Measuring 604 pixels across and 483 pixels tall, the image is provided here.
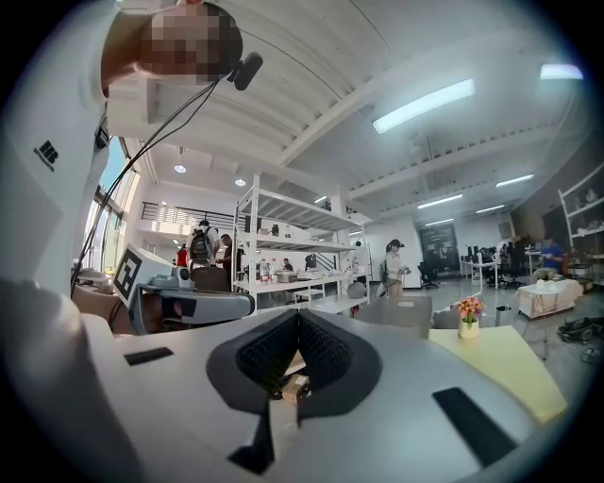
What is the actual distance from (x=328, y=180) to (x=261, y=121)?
1.901 m

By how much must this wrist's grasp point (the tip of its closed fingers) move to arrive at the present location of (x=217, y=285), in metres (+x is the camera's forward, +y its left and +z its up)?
(0.849, 0.600, -0.296)

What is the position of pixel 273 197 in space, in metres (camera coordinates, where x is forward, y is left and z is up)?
(1.434, 0.262, 0.433)

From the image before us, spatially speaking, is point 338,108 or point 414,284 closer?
point 338,108

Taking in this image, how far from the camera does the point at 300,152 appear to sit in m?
1.901

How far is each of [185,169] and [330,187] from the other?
7182mm

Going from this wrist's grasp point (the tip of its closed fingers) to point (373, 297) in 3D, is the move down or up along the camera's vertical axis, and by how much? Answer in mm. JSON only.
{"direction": "down", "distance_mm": 1923}

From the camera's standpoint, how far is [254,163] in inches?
79.69

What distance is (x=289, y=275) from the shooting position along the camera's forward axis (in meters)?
1.355

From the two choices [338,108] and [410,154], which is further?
[410,154]

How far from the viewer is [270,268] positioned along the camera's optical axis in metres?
1.291

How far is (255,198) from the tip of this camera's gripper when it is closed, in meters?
1.293

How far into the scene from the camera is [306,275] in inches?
64.94

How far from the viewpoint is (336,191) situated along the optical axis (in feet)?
10.328

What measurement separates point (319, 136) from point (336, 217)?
3.852ft

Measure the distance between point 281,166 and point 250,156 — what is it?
0.542 metres

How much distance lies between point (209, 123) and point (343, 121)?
6.023 ft

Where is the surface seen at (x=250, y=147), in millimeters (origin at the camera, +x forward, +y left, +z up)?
(1842, 711, 1364)

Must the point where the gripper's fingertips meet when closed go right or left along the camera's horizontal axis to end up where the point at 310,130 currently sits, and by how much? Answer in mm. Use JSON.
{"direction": "right", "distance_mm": 175}

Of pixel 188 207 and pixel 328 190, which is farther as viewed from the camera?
pixel 188 207

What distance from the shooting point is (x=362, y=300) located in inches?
83.91

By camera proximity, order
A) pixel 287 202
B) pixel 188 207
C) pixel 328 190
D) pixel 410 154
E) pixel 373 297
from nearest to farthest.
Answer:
pixel 287 202, pixel 410 154, pixel 328 190, pixel 373 297, pixel 188 207

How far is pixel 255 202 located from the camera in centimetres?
125.4

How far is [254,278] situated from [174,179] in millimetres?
8265

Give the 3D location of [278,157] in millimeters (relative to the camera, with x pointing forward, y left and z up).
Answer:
(2163, 324, 1369)

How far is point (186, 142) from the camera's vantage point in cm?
135.5

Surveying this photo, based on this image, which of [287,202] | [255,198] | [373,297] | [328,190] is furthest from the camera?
[373,297]
